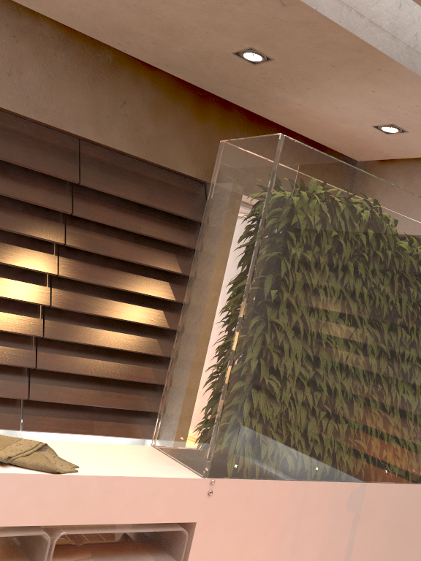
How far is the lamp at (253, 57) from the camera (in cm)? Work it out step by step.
Edges: (234, 53), (271, 60)
Physical size ≈ 19.9 cm
Size in the image = sqrt((271 - 234)^2 + (60 - 53)^2) = 38 px
Focal length ≈ 650 px
Distance = focal length * physical size / size in the image = 650 * 19.9 / 38 = 340.4 cm
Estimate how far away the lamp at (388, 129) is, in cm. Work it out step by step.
Edges: (374, 126), (407, 132)
Physical size ≈ 21.4 cm
Size in the image = sqrt((407 - 374)^2 + (132 - 126)^2) = 34 px
Distance = focal length * physical size / size in the image = 650 * 21.4 / 34 = 409.1 cm
